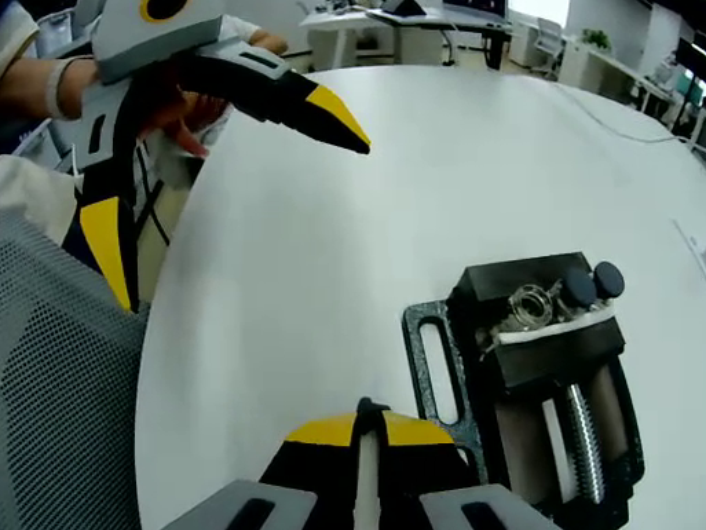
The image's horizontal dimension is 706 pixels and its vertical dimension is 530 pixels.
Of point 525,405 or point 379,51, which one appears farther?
point 379,51

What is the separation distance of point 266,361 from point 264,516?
0.382 feet

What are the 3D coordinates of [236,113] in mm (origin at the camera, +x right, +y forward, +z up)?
(-180, 379, 233)

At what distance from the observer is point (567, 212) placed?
0.685 feet

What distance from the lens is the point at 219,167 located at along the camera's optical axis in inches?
11.23

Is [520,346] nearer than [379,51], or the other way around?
[520,346]

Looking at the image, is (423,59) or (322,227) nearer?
(322,227)

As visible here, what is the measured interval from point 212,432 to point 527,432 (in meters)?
0.163

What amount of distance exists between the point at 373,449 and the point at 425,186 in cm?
19.8

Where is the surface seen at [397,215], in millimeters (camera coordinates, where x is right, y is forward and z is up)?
(33, 215, 37)

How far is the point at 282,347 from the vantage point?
0.526 ft

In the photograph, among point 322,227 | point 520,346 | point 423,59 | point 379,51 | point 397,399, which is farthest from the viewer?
point 379,51

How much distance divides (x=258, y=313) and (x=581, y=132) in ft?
1.589

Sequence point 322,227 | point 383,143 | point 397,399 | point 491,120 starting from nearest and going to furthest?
point 397,399, point 322,227, point 383,143, point 491,120

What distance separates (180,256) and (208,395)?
121mm

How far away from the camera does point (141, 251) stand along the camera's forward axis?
130.2 centimetres

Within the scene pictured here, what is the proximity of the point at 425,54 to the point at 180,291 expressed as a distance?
289.9 cm

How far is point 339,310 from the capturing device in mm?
172

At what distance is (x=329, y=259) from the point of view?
0.195m

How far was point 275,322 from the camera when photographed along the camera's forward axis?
17.0 cm

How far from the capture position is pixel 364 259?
193mm

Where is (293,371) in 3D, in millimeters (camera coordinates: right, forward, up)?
(-33, 152, -58)

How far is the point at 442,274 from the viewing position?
18.1cm
